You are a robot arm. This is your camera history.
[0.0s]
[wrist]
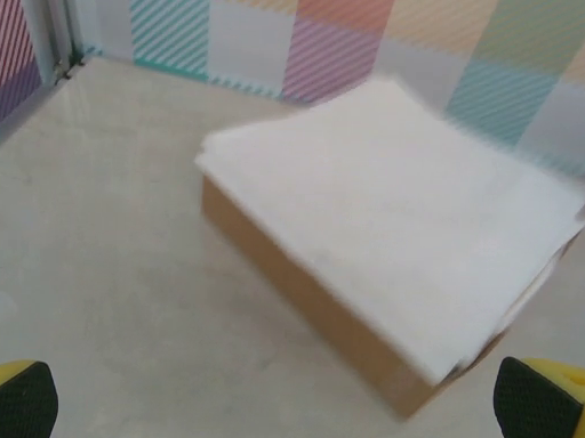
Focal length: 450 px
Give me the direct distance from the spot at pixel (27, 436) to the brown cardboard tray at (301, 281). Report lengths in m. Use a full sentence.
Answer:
The real-world distance between the spot at pixel (27, 436) and the brown cardboard tray at (301, 281) is approximately 0.196 m.
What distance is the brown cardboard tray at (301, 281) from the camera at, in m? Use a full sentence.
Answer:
The brown cardboard tray at (301, 281) sits 0.270 m from the camera.
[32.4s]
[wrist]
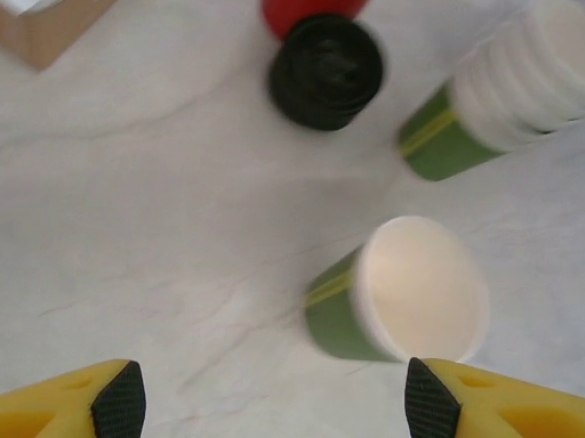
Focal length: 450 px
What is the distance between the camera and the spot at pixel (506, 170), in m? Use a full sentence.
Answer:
The camera depth at the spot at pixel (506, 170) is 0.505 m.
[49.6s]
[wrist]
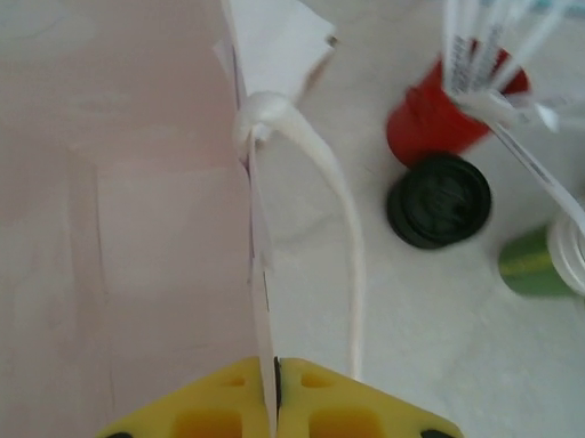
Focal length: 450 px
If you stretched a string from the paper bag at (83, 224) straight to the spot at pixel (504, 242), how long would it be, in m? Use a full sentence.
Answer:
A string stretched from the paper bag at (83, 224) to the spot at pixel (504, 242) would measure 0.436 m.
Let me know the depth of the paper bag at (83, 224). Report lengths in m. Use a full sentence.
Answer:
Relative to the camera, the paper bag at (83, 224) sits at a depth of 0.349 m.
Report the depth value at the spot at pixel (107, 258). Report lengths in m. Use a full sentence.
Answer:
Seen from the camera, the spot at pixel (107, 258) lies at a depth of 0.370 m.
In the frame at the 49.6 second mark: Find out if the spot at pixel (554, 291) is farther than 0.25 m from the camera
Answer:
Yes.
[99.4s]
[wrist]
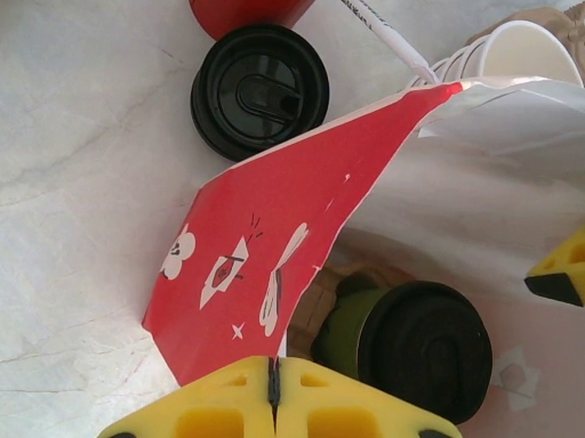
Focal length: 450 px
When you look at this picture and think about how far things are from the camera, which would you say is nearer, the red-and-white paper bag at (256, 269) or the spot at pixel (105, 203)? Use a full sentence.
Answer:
Of the two, the red-and-white paper bag at (256, 269) and the spot at pixel (105, 203), the one nearest the camera is the red-and-white paper bag at (256, 269).
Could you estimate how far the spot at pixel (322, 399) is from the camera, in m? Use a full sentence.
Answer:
The distance from the camera to the spot at pixel (322, 399) comes out to 0.072 m.
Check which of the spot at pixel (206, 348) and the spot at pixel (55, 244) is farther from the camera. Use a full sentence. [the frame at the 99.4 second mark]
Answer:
Given the spot at pixel (206, 348) and the spot at pixel (55, 244), the farther one from the lens is the spot at pixel (55, 244).
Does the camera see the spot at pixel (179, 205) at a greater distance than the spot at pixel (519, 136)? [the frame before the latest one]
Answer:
No.
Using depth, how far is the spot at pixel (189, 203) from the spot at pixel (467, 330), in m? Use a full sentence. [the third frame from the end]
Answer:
Taking depth into account, the spot at pixel (189, 203) and the spot at pixel (467, 330) are 0.206 m apart.
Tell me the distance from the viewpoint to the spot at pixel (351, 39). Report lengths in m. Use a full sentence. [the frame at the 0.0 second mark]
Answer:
Along the camera's viewing axis, the spot at pixel (351, 39) is 0.447 m out.
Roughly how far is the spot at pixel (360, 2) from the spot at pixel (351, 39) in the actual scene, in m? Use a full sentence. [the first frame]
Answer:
Going straight from the spot at pixel (360, 2) to the spot at pixel (351, 39) covers 0.036 m.
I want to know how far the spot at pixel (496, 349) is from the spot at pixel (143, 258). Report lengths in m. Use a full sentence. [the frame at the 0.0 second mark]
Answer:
In the real scene, the spot at pixel (496, 349) and the spot at pixel (143, 258) are separated by 0.255 m, point to point.
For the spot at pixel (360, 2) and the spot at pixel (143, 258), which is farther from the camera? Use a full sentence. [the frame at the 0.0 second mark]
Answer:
Looking at the spot at pixel (360, 2) and the spot at pixel (143, 258), the one further back is the spot at pixel (360, 2).
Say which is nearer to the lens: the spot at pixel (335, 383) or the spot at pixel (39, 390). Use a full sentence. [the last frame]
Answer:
The nearer to the camera, of the spot at pixel (335, 383) and the spot at pixel (39, 390), is the spot at pixel (335, 383).
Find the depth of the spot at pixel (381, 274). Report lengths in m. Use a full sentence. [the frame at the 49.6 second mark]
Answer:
The photo places the spot at pixel (381, 274) at a depth of 0.467 m.
